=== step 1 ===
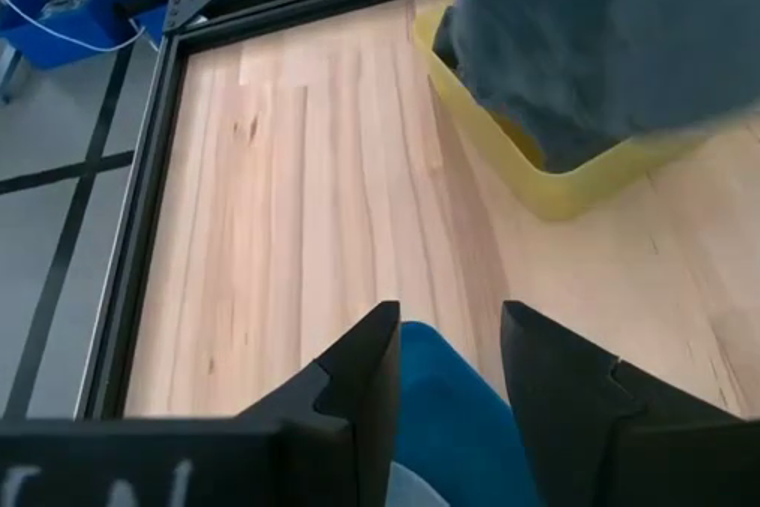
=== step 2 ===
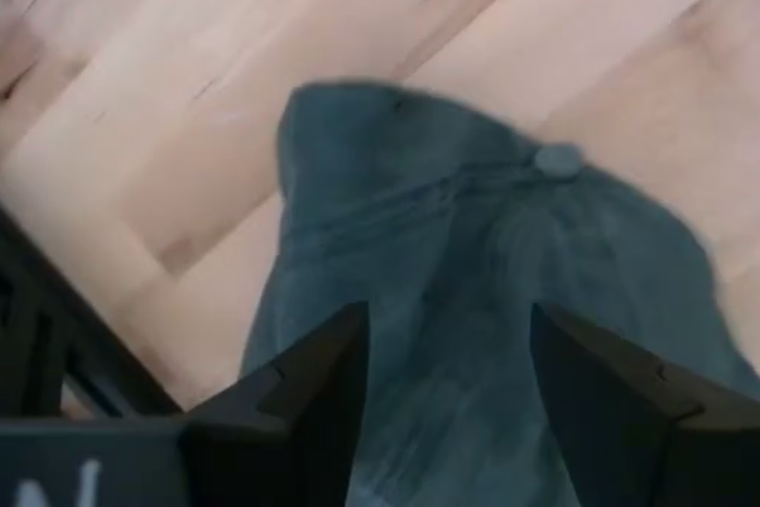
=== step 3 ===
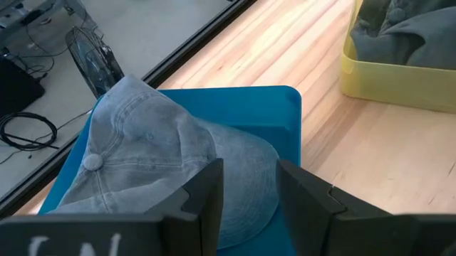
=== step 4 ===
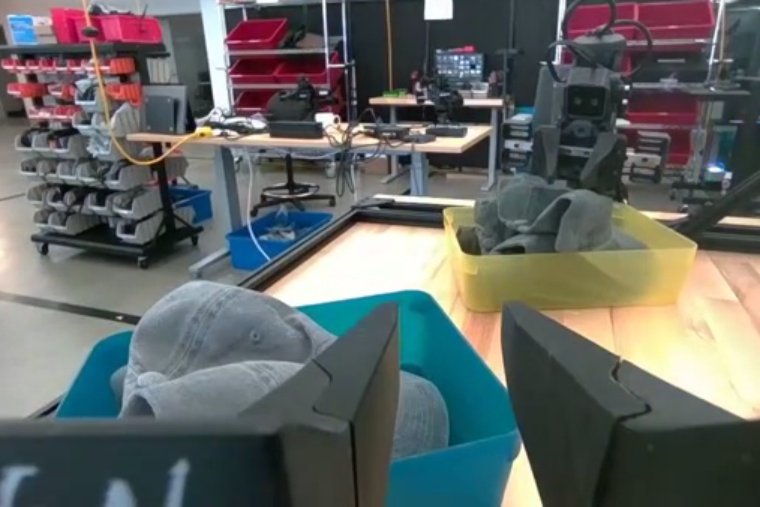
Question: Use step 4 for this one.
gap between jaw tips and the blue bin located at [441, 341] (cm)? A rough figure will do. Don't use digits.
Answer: twenty-eight centimetres

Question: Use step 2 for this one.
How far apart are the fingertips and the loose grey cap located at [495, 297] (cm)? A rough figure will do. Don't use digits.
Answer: nine centimetres

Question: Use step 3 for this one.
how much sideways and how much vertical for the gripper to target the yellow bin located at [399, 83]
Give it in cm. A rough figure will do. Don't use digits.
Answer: right by sixteen centimetres, up by two centimetres

